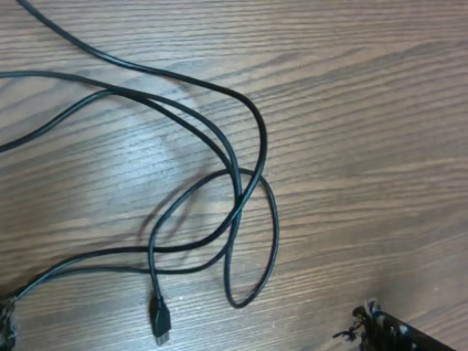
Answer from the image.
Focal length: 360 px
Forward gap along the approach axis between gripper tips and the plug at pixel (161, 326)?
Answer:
0.161 m
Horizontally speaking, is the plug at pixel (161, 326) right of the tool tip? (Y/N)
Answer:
N
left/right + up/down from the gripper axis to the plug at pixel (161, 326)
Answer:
0.027 m left and 0.164 m down
